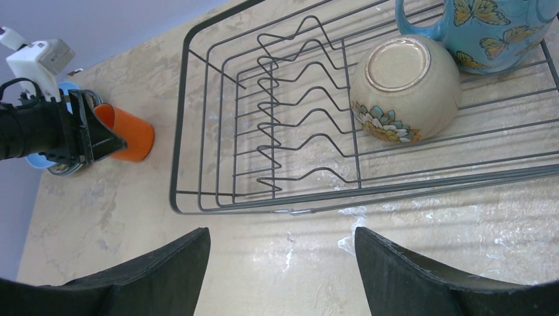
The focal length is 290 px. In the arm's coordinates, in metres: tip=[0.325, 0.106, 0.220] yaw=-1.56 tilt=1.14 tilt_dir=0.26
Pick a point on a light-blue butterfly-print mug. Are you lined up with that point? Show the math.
Light-blue butterfly-print mug: at (488, 31)
Going straight down, the gripper lands at: (368, 248)
Offset right in the image ≈ 0.136 m
Offset up in the image ≈ 0.163 m
Image right, in the arm's axes = (cos(yaw), sin(yaw)) = (cos(-1.56), sin(-1.56)) = (0.011, -1.000)
Image up, in the arm's axes = (-sin(yaw), cos(yaw)) = (1.000, 0.011)
Move = offset right × image right + offset up × image up = 0.136 × (0.011, -1.000) + 0.163 × (1.000, 0.011) = (0.164, -0.134) m
Target = tip + move = (0.325, 0.106) + (0.164, -0.134) = (0.489, -0.028) m
Length of the move = √(0.164² + (-0.134)²) = 0.212 m
Lined up (within 0.02 m)? 0.212 ≥ 0.02, so no
